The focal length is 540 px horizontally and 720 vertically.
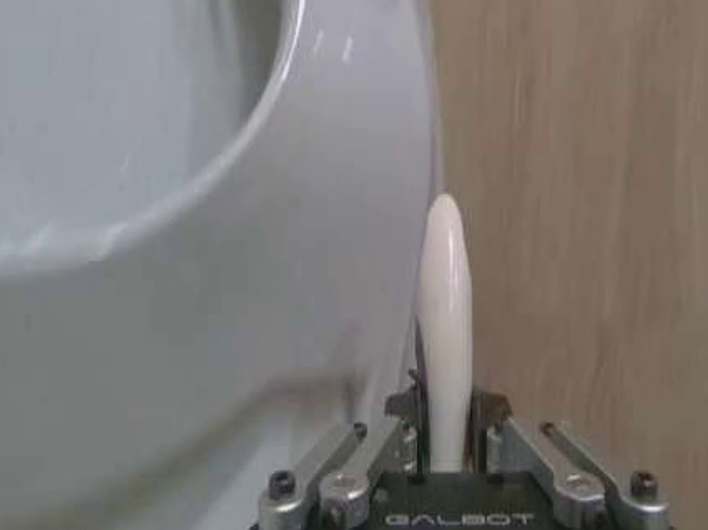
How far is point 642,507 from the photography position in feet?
0.370

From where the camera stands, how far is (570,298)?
46.0 cm

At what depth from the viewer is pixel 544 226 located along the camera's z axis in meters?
0.483

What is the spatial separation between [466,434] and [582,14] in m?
0.406

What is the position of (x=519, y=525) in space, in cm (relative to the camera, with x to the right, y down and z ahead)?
(3.7, 4.5, 12.0)

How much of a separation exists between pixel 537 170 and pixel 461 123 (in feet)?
0.336

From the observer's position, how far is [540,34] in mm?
498

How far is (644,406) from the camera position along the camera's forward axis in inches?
16.13

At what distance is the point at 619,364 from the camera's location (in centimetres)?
42.7

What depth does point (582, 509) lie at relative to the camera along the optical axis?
0.115 metres

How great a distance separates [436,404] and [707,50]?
370mm

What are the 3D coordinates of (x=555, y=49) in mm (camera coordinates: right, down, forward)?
(190, -153, 485)

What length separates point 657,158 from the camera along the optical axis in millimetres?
412

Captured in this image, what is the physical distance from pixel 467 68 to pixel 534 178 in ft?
0.412

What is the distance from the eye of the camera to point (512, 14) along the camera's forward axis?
0.521 meters

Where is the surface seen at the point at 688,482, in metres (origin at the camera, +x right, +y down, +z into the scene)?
(0.254, 0.125, 0.383)
